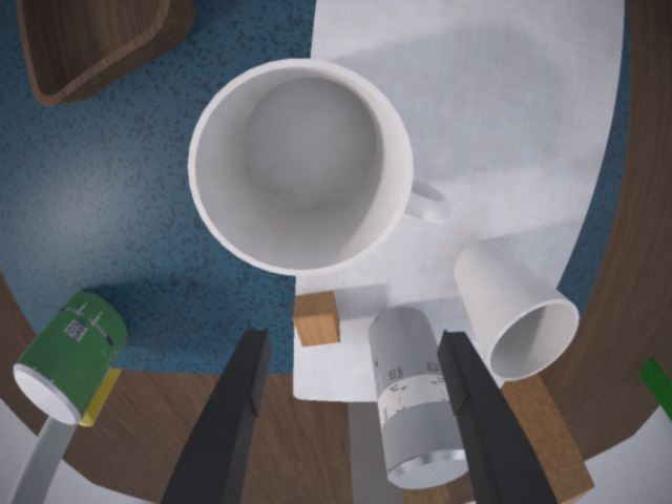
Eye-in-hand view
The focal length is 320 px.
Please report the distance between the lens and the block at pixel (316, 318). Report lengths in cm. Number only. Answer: 22.0
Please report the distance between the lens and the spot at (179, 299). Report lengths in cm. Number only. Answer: 24.7
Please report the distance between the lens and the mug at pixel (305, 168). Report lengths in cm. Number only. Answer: 19.5
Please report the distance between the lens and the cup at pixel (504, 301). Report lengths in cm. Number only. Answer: 16.1
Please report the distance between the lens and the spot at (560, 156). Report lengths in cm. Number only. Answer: 19.3
